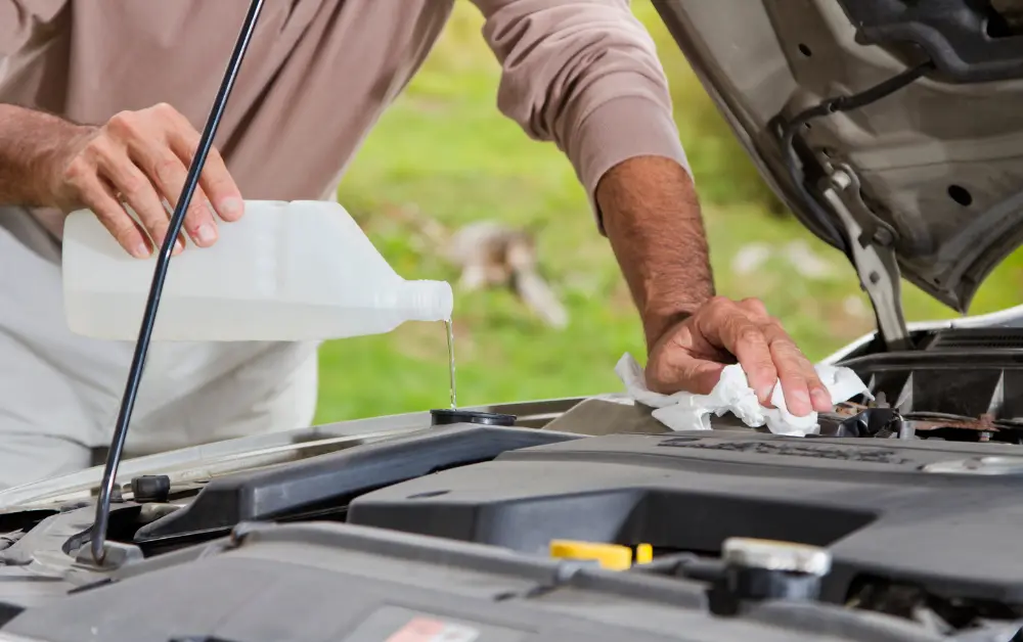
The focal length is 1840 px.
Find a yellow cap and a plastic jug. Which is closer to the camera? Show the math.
Yellow cap: pixel (593, 553), depth ≈ 101.2 cm
Plastic jug: pixel (247, 280), depth ≈ 144.1 cm
Depths: 101.2 < 144.1
Answer: yellow cap
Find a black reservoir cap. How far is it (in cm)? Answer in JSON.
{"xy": [470, 417], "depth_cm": 130.1}
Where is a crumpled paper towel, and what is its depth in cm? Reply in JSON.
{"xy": [736, 400], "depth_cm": 140.7}
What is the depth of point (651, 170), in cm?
184.3
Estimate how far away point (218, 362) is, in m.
1.92
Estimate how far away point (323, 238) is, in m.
1.42
